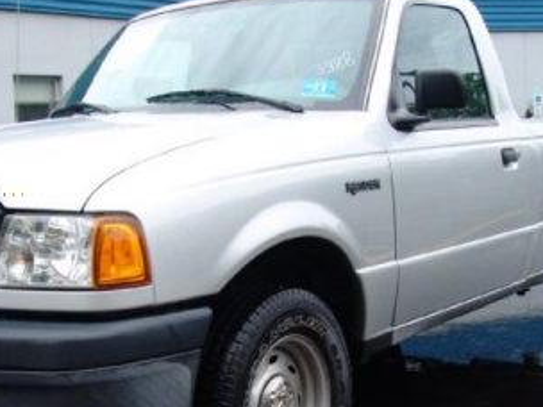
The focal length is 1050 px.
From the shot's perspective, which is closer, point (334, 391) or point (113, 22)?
point (334, 391)

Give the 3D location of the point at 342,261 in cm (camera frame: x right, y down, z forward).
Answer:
(26, 21, 389)

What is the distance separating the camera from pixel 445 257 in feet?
14.7

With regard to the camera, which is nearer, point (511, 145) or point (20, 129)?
point (20, 129)

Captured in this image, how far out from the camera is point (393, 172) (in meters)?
4.16

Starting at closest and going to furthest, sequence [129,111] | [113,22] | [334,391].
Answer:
[334,391] < [129,111] < [113,22]

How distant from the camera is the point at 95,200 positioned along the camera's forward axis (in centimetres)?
306

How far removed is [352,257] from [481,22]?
2.05 meters

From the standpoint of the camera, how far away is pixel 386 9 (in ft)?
14.8

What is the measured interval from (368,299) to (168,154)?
1.07 m

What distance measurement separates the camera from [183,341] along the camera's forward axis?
123 inches

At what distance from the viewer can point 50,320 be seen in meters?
3.04

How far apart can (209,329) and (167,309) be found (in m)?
0.21

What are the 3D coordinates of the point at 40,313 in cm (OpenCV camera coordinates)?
(-68, 32, 305)

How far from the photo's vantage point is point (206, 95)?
4365 millimetres

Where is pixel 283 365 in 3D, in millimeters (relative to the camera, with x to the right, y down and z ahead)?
(40, 564, 3658)

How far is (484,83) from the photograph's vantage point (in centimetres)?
529

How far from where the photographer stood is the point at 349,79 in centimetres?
430

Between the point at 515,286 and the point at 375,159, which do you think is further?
the point at 515,286

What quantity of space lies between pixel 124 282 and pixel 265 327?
23.0 inches

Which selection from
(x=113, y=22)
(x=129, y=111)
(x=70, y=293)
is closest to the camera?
(x=70, y=293)

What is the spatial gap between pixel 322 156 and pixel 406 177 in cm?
56

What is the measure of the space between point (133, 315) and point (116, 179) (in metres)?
0.41
